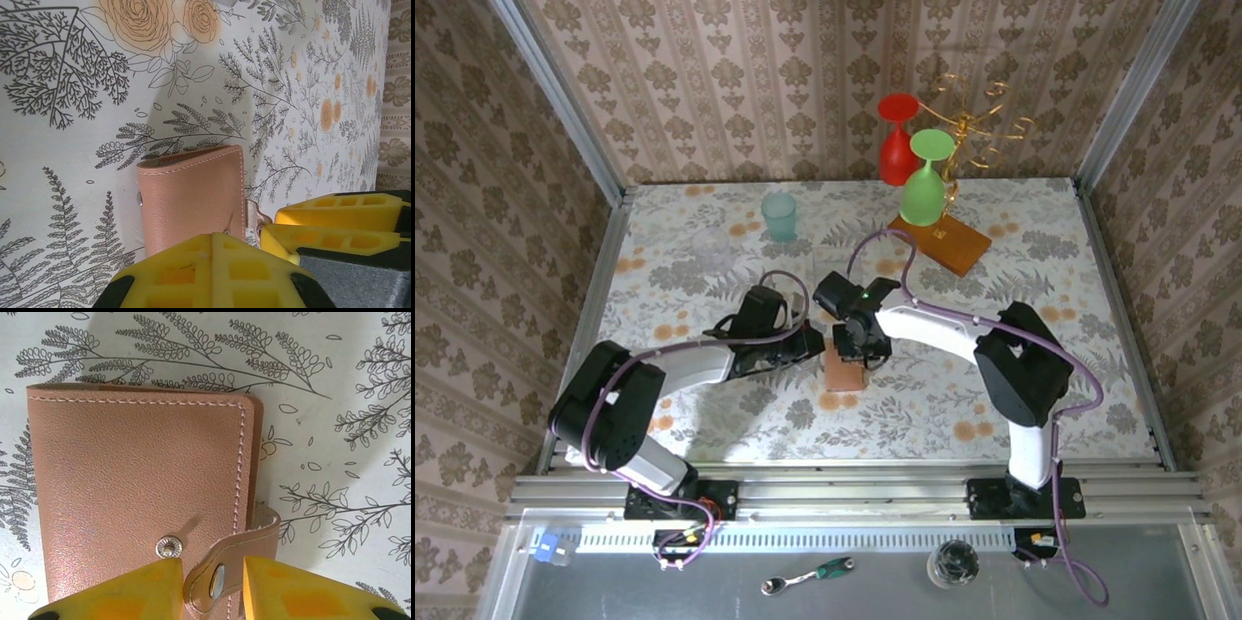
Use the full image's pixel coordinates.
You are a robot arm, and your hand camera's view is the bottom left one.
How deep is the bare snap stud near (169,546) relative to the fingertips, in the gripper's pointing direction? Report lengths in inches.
Approximately 0.7 in.
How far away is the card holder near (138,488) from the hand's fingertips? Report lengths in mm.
That's about 36 mm.
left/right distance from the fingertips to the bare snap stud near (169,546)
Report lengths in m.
About 0.015 m to the left.
